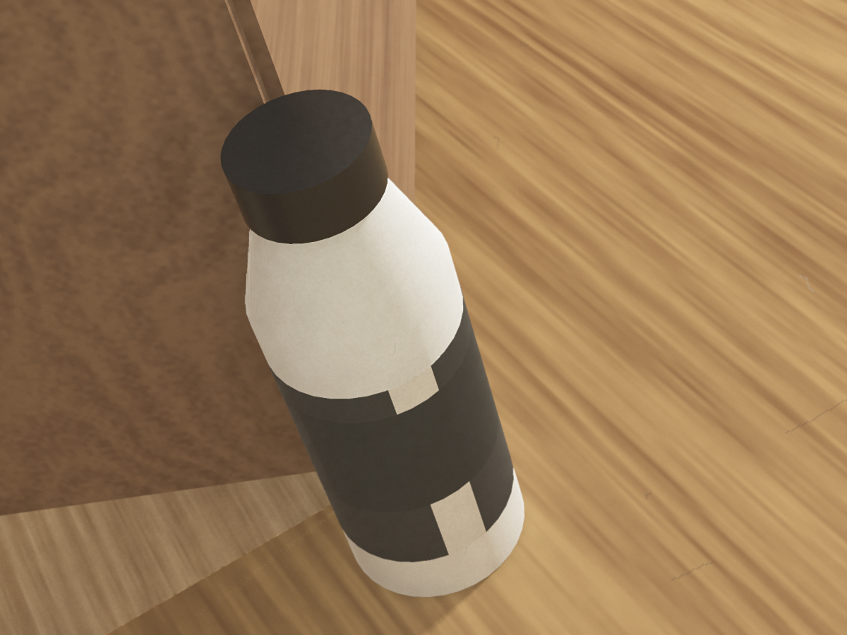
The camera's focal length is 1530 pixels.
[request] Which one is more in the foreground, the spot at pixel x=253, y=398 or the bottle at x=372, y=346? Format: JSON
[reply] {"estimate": "bottle at x=372, y=346"}
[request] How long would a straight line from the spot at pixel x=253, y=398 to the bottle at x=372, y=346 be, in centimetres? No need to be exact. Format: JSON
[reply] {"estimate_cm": 8}
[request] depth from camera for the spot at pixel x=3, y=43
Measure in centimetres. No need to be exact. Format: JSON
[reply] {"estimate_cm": 30}
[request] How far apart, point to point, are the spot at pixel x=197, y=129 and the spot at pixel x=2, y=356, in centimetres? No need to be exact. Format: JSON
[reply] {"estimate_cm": 9}
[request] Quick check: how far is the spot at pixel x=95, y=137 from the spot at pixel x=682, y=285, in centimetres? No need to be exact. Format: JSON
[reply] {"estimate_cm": 17}
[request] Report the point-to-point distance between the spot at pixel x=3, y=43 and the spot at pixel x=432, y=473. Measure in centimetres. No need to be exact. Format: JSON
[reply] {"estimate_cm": 13}
